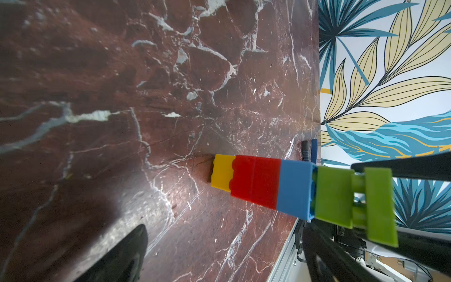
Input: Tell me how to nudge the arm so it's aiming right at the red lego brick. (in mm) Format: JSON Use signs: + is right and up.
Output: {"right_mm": 22, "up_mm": 9}
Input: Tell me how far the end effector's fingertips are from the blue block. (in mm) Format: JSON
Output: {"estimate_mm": 51}
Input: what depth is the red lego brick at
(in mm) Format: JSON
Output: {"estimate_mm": 118}
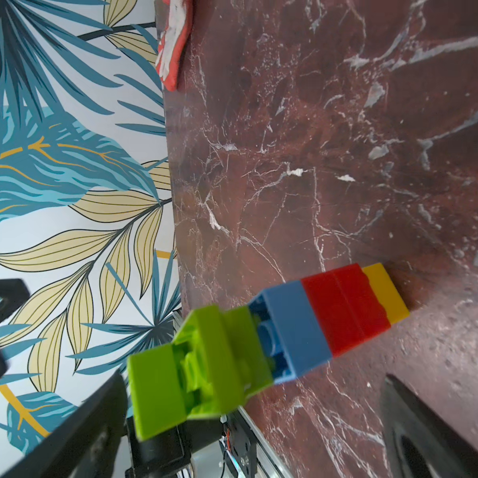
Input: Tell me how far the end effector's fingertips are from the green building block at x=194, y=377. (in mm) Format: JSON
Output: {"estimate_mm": 27}
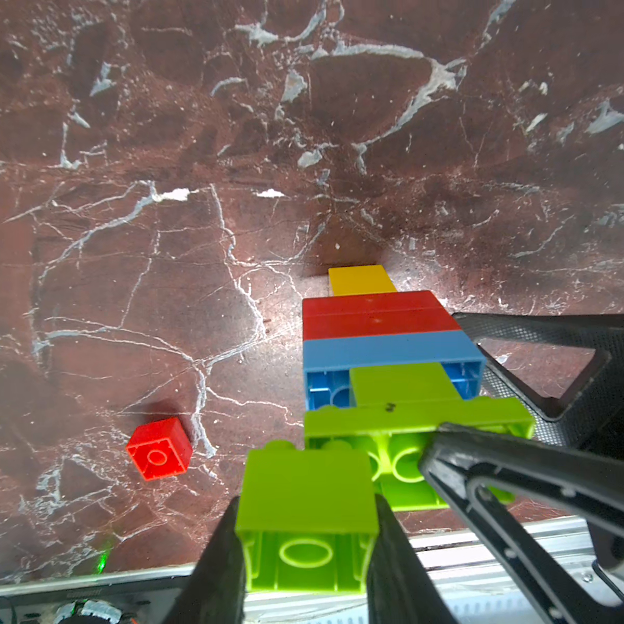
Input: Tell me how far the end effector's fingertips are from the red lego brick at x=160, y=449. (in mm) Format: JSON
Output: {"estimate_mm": 180}
